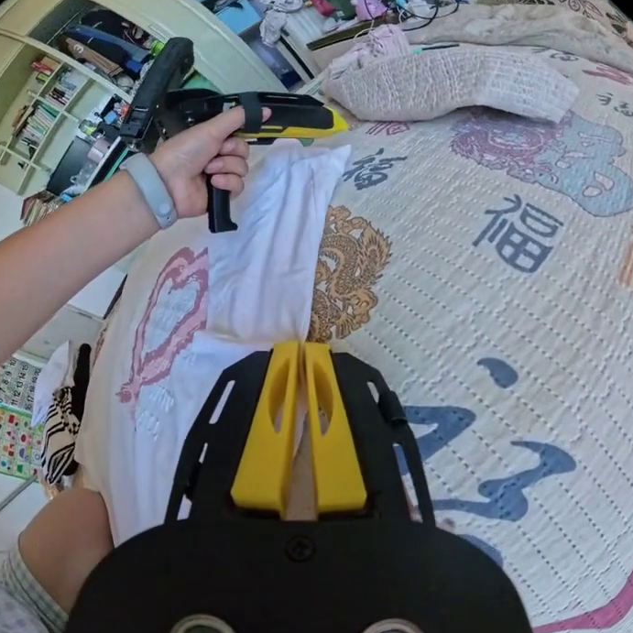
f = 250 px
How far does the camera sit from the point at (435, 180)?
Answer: 7.5 inches
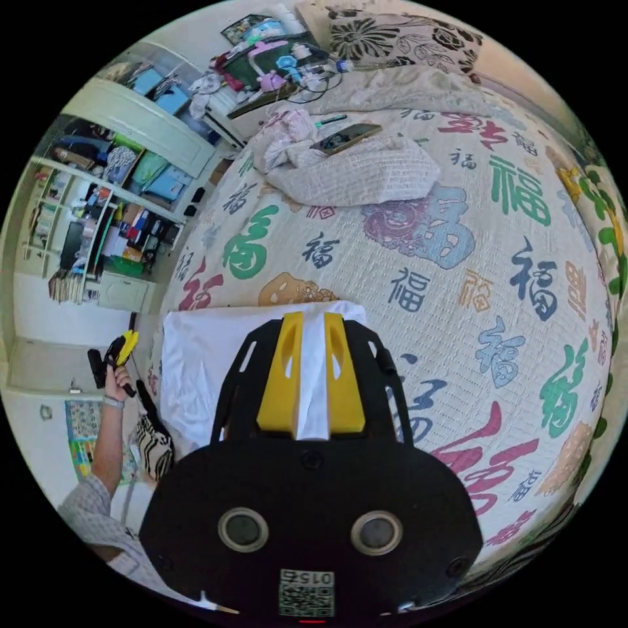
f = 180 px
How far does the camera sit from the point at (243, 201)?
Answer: 16.4 inches
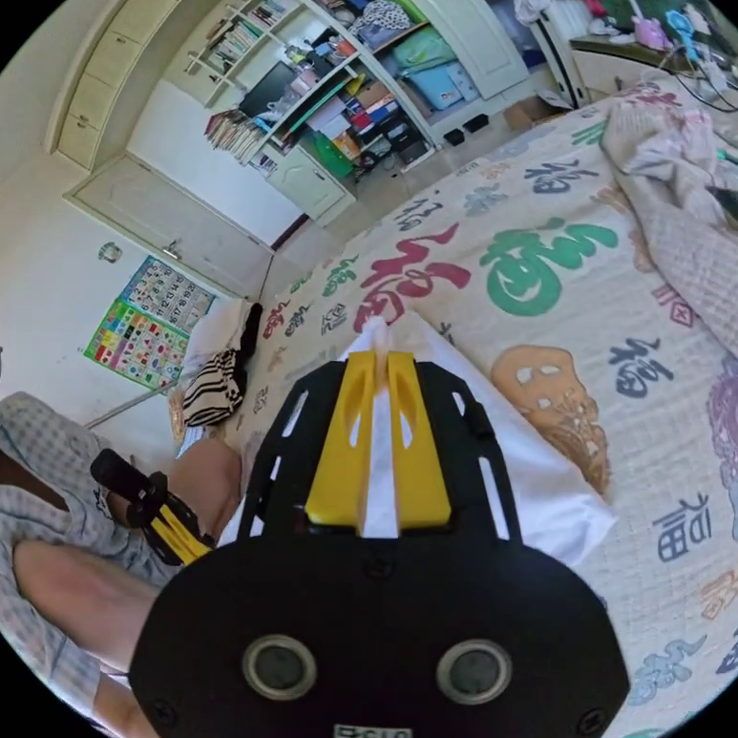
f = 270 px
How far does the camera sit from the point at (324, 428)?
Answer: 3.2 inches
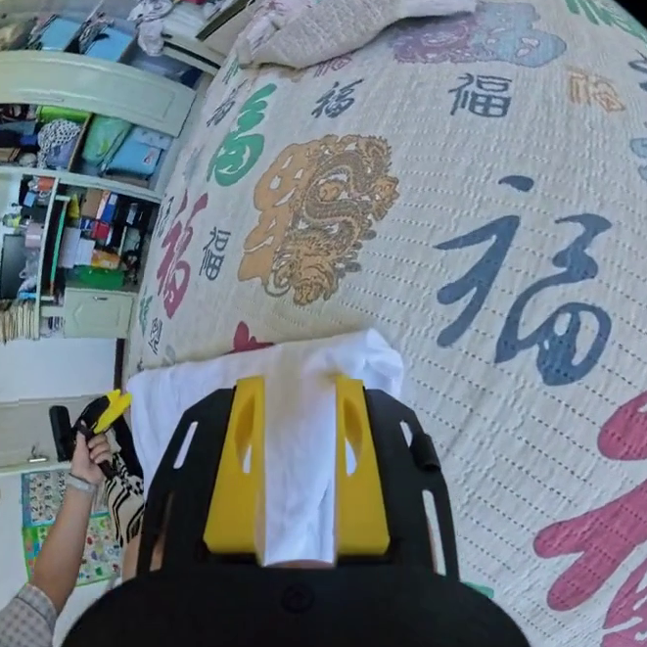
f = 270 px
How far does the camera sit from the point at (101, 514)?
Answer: 46.9 inches
